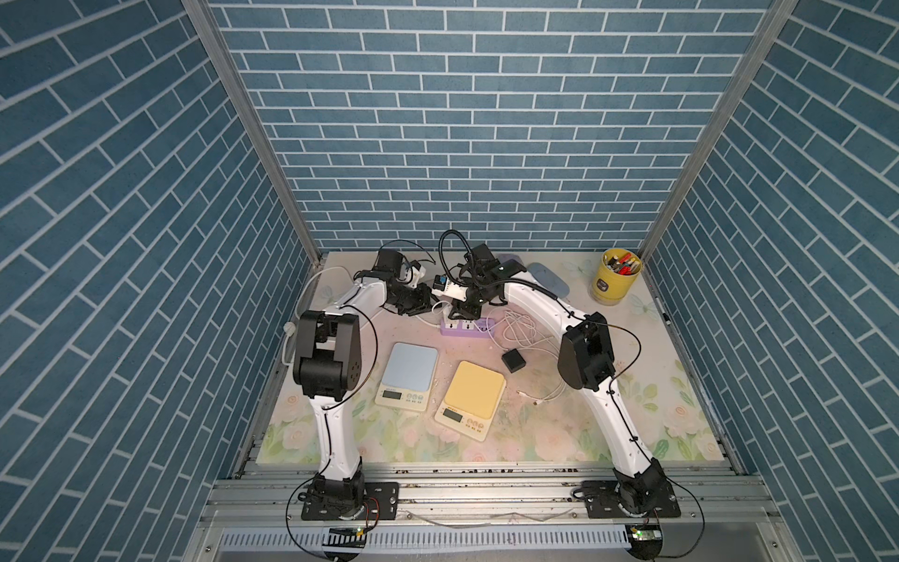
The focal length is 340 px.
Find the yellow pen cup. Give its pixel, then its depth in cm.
(617, 273), 99.0 cm
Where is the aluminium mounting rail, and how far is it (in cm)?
(489, 490), 77.8 cm
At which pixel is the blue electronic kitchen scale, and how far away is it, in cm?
(408, 376), 90.8 cm
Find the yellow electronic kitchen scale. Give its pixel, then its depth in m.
(467, 407), 0.862 m
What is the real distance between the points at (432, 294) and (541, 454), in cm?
46.7
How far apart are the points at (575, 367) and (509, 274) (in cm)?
23.7
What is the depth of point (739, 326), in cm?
84.2
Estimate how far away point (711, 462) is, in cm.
82.8
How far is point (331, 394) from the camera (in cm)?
57.4
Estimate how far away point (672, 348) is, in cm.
100.5
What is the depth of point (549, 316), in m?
0.66
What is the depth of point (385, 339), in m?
1.02
